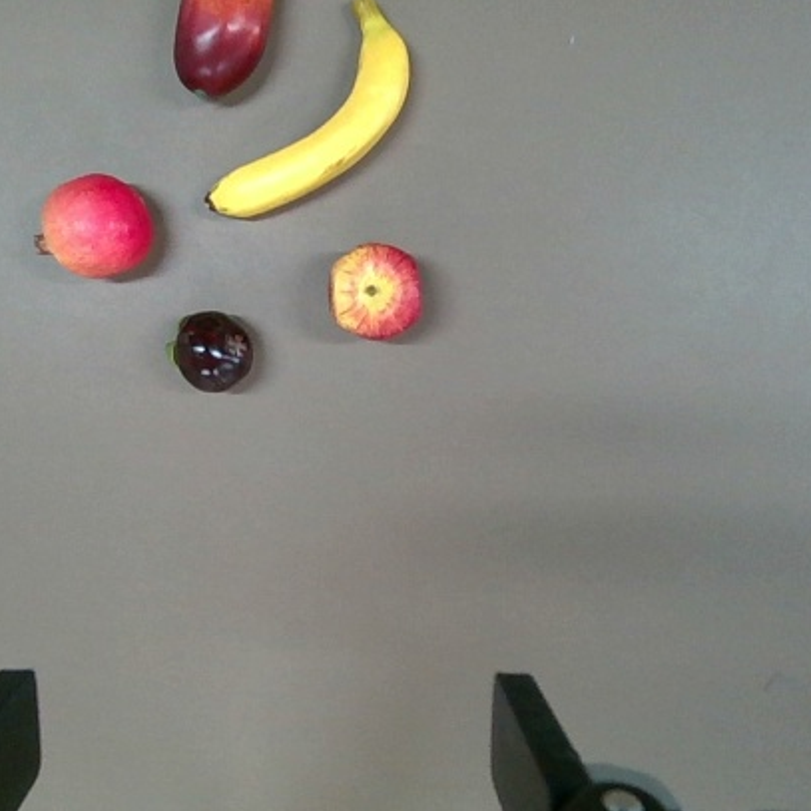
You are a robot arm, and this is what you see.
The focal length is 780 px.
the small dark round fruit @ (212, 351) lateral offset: left by 6 centimetres
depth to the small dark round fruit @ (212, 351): 57 centimetres
